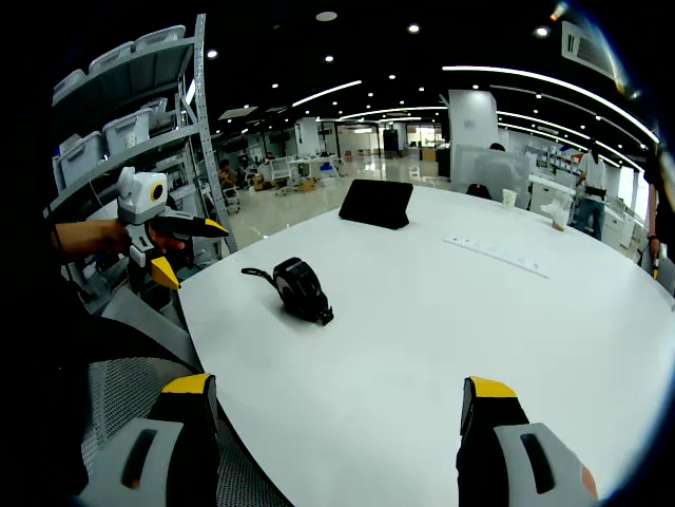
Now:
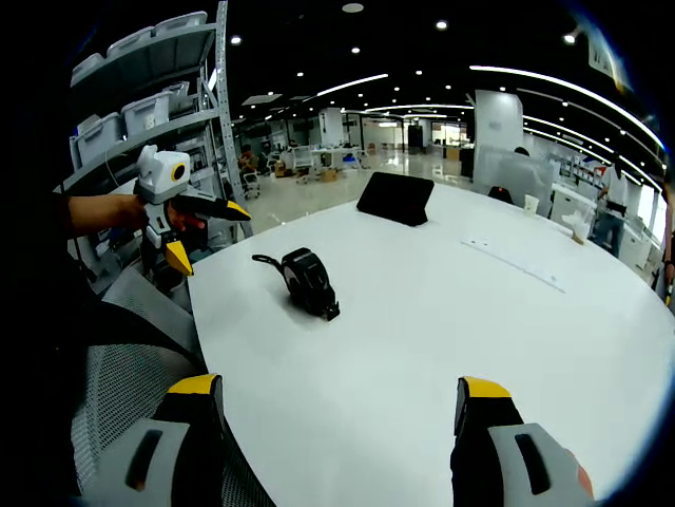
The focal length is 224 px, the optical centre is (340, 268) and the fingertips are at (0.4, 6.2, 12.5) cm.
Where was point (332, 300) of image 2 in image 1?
[325, 305]
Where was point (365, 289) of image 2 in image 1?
[356, 293]
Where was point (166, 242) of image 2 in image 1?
[150, 258]
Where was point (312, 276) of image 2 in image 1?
[305, 283]
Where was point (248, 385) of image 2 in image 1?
[249, 394]
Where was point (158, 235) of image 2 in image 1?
[142, 252]
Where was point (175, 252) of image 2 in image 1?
[161, 268]
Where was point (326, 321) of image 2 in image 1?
[321, 326]
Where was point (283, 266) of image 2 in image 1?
[275, 277]
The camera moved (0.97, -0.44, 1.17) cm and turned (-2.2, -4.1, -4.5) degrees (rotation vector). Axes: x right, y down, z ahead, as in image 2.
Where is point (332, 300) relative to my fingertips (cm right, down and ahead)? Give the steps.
In image 1: (325, 305)
Lens distortion: small
Corrected for the turn = (325, 305) rotated by (2.2, 4.1, 4.5) degrees = (339, 295)
Parallax in x = 339 - 332 = 7 px, too small to triangulate
Estimated depth: about 32.8 cm
Right of the camera = (x - centre x) * depth / focal length = (332 - 340) * 32.8 / 224 = -1.2 cm
Down from the camera = (y - centre y) * depth / focal length = (300 - 268) * 32.8 / 224 = 4.7 cm
Offset = (right, down, depth) - fingertips = (-1.2, 4.7, 32.8) - (0.4, 6.2, 12.5) = (-1.6, -1.5, 20.3) cm
Between the fingers? no
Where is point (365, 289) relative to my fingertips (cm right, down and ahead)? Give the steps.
In image 1: (356, 293)
Lens distortion: small
Corrected for the turn = (356, 293) rotated by (2.2, 4.1, 4.5) degrees = (370, 286)
Parallax in x = 370 - 365 = 5 px, too small to triangulate
Estimated depth: about 37.9 cm
Right of the camera = (x - centre x) * depth / focal length = (365 - 340) * 37.9 / 224 = 4.2 cm
Down from the camera = (y - centre y) * depth / focal length = (289 - 268) * 37.9 / 224 = 3.6 cm
Offset = (right, down, depth) - fingertips = (4.2, 3.6, 37.9) - (0.4, 6.2, 12.5) = (3.8, -2.6, 25.4) cm
Between the fingers? no
